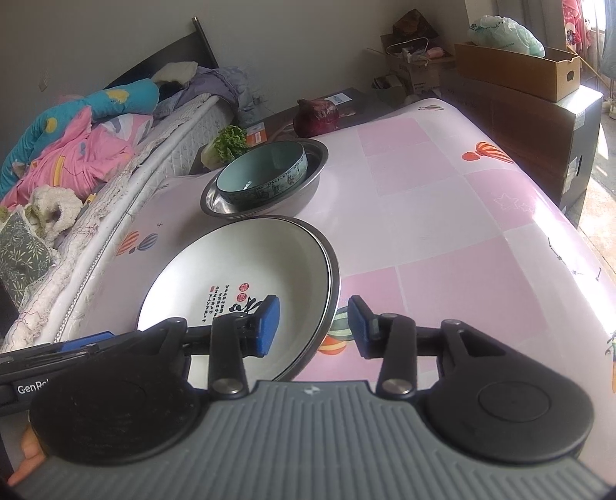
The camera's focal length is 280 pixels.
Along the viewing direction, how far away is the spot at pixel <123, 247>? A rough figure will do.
That's 0.44m.
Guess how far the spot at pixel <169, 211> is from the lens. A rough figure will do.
It's 0.47m away.
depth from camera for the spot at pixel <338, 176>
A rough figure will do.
0.37m from the camera.
